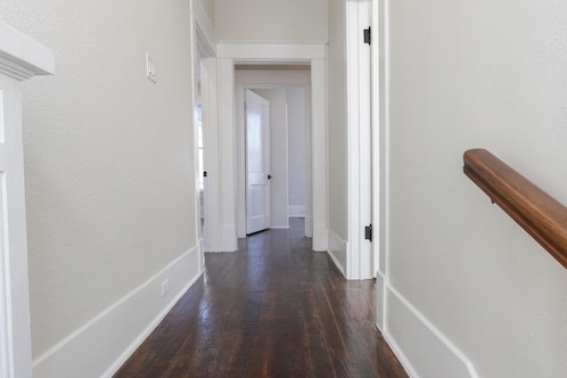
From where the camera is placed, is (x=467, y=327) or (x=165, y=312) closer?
(x=467, y=327)

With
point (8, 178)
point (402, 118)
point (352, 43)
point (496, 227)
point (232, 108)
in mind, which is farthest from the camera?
point (232, 108)

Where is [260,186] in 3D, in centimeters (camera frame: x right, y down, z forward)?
(-34, -4, 548)

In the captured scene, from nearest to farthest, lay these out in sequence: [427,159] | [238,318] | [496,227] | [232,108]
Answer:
[496,227]
[427,159]
[238,318]
[232,108]

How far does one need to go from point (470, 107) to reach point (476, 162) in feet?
0.82

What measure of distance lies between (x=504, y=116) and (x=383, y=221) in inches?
39.1

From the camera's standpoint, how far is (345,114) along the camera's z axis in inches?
106

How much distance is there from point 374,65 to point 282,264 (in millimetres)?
1796

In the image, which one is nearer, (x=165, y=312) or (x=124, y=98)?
(x=124, y=98)

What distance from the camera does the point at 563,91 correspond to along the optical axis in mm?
643

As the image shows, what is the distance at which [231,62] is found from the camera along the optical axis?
3.92 m

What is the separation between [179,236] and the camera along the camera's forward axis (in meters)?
2.45

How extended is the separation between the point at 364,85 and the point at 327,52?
1420 millimetres

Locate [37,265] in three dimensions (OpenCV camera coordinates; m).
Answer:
(-0.68, 0.21, 1.05)

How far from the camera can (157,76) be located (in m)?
2.11

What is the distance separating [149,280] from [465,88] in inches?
63.9

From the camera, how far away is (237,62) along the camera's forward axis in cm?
396

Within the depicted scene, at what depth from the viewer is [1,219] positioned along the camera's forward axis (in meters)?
0.63

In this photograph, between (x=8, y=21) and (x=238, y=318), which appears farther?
(x=238, y=318)

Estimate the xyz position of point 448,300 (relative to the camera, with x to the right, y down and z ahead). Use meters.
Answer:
(0.49, 0.33, 1.08)

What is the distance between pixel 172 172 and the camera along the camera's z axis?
2351mm

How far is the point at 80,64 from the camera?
1.30m

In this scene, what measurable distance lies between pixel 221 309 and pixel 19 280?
60.9 inches
